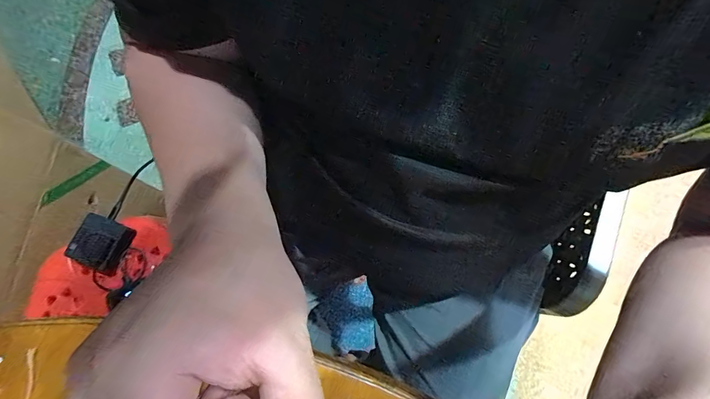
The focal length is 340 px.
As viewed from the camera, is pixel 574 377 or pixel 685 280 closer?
pixel 685 280

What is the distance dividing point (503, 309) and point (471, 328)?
0.151 feet

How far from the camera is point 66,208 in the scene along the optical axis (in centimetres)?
66.5

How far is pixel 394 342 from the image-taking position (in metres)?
0.444

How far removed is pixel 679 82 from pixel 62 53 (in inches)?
66.56

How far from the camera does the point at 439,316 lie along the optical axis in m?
0.439

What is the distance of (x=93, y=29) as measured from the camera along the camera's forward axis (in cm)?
123.0

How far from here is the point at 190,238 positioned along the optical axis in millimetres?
181

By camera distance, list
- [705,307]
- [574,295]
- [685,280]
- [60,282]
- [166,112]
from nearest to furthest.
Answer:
1. [705,307]
2. [685,280]
3. [166,112]
4. [574,295]
5. [60,282]

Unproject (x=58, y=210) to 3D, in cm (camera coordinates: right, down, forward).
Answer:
(-55.9, 2.0, 64.4)

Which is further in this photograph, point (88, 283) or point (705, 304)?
point (88, 283)

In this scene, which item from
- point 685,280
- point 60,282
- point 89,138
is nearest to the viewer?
point 685,280

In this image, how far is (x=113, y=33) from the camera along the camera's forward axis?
123.5 centimetres

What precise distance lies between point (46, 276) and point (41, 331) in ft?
1.182

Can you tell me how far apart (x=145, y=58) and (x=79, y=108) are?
1.154 metres

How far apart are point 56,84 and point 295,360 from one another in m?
1.428

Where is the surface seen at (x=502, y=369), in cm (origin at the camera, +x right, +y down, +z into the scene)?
(18.7, 21.6, 43.2)

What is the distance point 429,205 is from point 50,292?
63.3 centimetres

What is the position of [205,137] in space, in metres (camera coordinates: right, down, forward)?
(-0.124, -0.051, 0.283)

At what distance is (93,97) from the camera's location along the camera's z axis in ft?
3.825

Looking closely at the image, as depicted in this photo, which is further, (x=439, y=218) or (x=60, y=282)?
(x=60, y=282)

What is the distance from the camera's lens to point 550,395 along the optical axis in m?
0.948

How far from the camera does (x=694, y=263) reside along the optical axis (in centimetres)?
21.9
